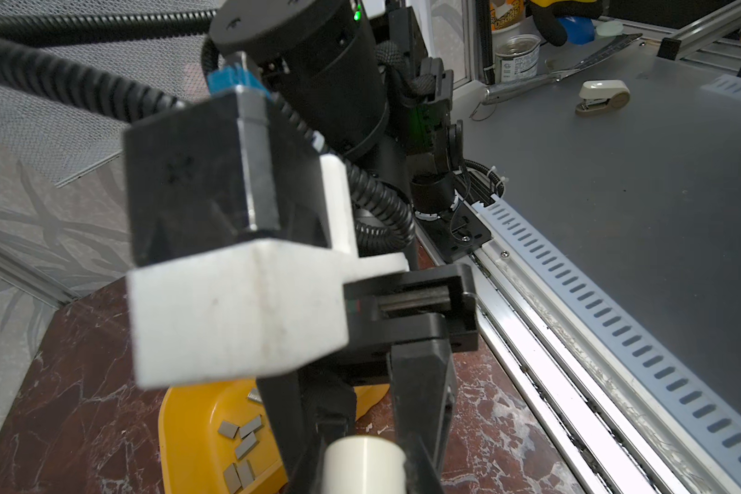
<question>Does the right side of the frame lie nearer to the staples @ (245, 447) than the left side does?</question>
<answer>no</answer>
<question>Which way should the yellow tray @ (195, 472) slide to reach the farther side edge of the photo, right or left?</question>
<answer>right</answer>
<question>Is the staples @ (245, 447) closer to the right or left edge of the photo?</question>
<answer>left</answer>
